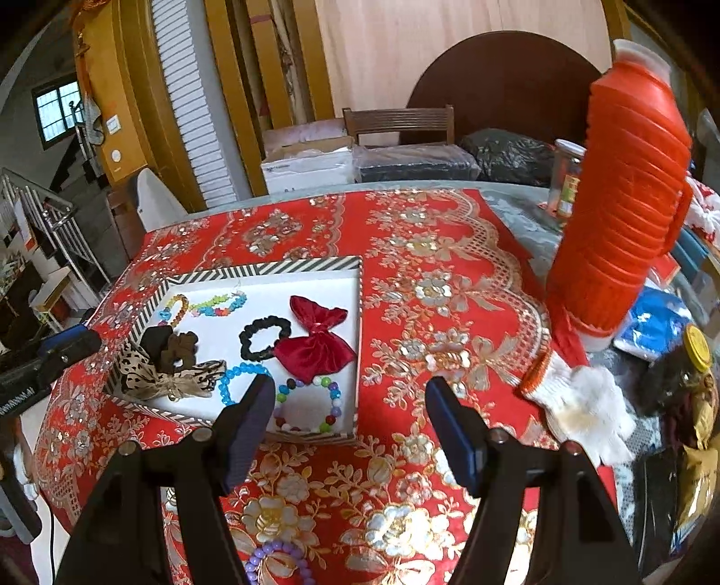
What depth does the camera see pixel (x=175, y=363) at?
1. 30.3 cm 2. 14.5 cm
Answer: 1. 30.3 cm
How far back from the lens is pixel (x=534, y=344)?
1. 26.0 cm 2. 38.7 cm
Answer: 1. 26.0 cm
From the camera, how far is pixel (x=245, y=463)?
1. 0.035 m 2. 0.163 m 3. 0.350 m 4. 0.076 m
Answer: 4. 0.076 m
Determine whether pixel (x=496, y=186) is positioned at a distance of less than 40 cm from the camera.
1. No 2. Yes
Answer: 1. No
